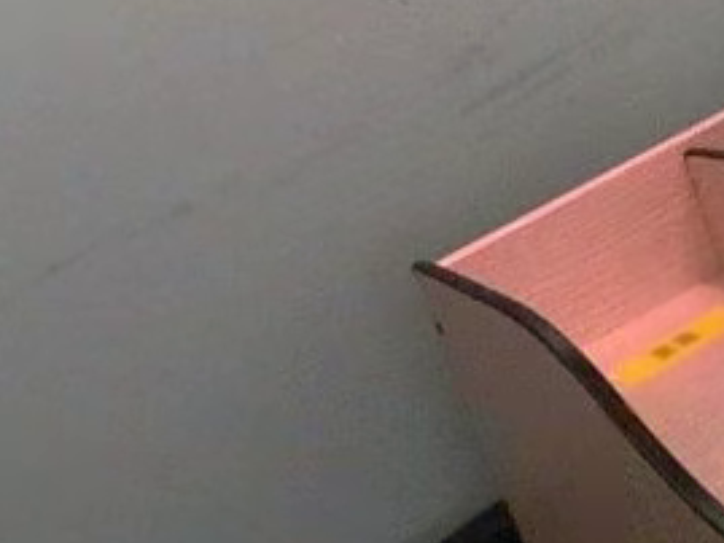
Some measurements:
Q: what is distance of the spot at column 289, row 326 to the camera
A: Its depth is about 41.3 cm.
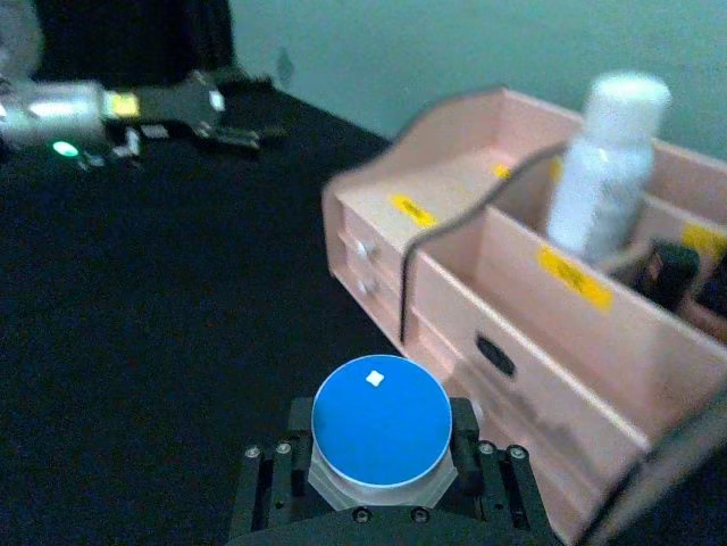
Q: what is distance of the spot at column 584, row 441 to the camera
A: Its depth is about 20.5 cm.
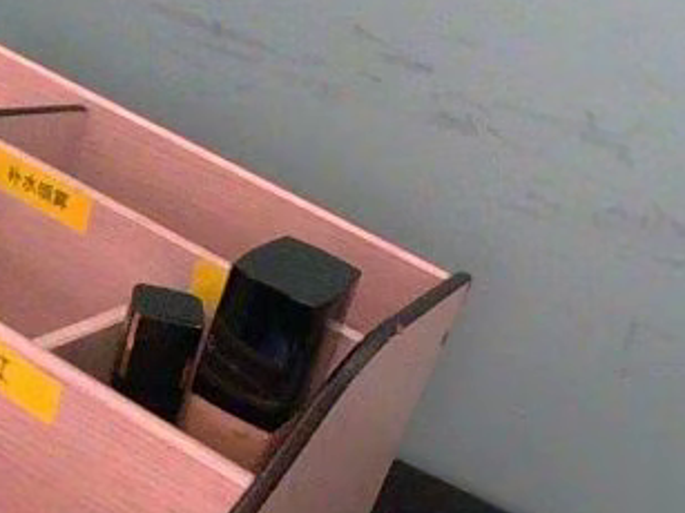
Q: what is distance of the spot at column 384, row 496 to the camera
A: Its depth is about 40.1 cm.
